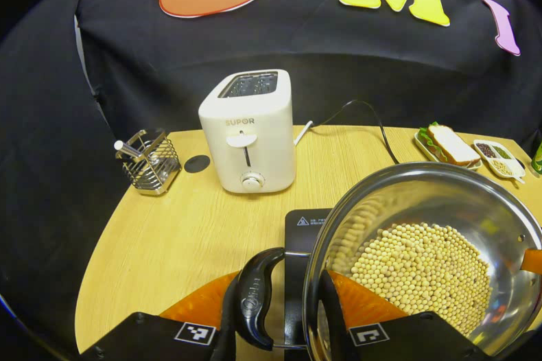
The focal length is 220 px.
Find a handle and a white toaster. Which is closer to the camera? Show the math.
Handle: at (253, 291), depth ≈ 10.8 cm
White toaster: at (244, 110), depth ≈ 21.9 cm
Comparison: 10.8 < 21.9
Closer to the camera: handle
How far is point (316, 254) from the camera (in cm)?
12.5
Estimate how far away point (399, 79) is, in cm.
45.4
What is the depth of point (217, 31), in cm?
35.3
